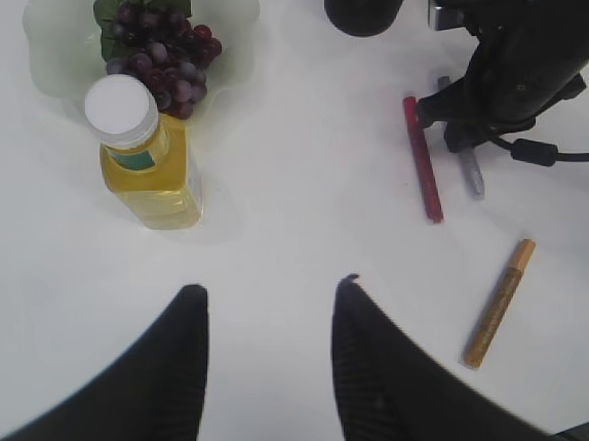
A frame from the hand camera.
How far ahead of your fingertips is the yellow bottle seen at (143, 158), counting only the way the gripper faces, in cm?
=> approx. 20.5 cm
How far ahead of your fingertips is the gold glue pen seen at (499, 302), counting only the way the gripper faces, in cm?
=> approx. 28.2 cm
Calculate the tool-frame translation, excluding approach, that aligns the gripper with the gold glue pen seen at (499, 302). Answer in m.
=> 0.205 m to the right; 0.181 m down
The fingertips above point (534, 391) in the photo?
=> yes
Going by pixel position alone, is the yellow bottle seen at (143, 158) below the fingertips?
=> no
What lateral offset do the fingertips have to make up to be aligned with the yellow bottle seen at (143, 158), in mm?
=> 78 mm to the left
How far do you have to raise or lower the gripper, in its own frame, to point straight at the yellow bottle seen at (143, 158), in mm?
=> 25 mm down
